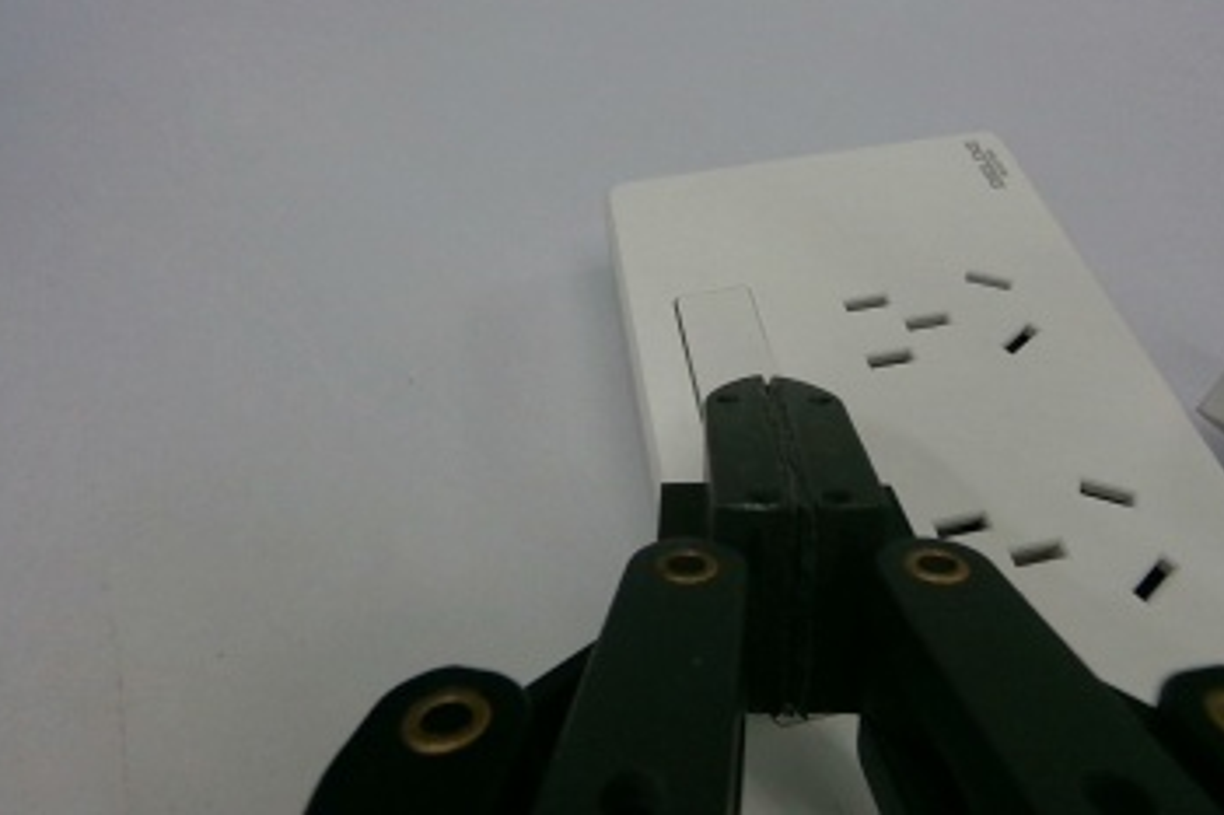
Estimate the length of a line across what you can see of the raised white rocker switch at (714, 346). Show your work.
Physical size ≈ 1.3 cm
Edge pixels: (688, 354), (762, 334)
Apparent size = sqrt((762 - 688)^2 + (354 - 334)^2) = 77 px
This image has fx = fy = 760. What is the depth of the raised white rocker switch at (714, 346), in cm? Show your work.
Depth = focal length * physical size / apparent size = 760 * 1.3 / 77 = 12.8 cm
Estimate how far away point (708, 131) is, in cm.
20.3
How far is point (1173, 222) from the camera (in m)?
0.180
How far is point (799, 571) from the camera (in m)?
0.074
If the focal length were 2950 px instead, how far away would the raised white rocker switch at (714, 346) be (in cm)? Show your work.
Depth = focal length * physical size / apparent size = 2950 * 1.3 / 77 = 49.8 cm
